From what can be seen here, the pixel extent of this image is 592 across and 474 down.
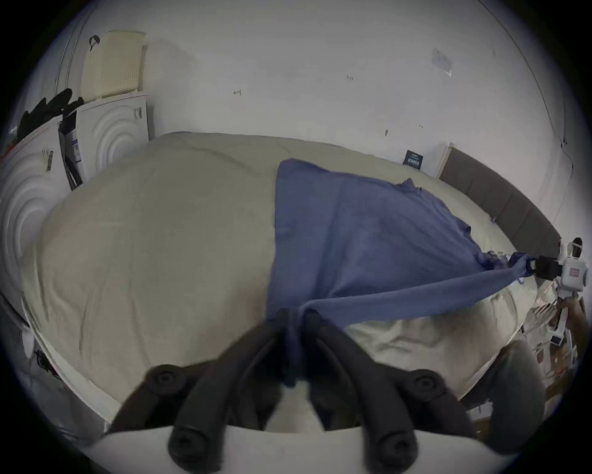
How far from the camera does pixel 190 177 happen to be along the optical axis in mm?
351

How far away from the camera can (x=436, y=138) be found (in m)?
0.908

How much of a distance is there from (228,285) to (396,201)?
1.413ft

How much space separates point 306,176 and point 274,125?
0.748 metres

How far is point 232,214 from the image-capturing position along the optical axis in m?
0.271

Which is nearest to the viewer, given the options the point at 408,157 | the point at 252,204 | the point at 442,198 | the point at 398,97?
the point at 252,204

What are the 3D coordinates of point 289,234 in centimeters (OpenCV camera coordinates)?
(-1.0, -0.4, 25.8)

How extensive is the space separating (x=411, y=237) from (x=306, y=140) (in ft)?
2.983

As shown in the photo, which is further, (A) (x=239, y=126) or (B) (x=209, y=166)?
(A) (x=239, y=126)

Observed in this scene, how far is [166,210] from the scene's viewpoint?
9.92 inches

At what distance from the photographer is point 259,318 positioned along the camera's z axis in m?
0.163

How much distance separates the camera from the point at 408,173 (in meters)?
0.813

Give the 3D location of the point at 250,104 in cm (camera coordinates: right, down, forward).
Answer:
(-26.5, -77.2, 80.4)

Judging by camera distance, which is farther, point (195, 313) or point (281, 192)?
point (281, 192)

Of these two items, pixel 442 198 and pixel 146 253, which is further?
pixel 442 198

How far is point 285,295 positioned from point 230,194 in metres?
0.225

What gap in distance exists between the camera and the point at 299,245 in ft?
0.807

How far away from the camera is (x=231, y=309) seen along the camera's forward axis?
0.535 feet

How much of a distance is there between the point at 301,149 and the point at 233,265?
0.659m

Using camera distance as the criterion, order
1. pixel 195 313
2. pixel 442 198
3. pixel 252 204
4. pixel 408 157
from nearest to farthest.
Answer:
pixel 195 313, pixel 252 204, pixel 442 198, pixel 408 157

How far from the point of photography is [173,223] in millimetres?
234

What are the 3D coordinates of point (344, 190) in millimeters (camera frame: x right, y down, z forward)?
(108, -106, 377)

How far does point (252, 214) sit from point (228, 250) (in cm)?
8.5
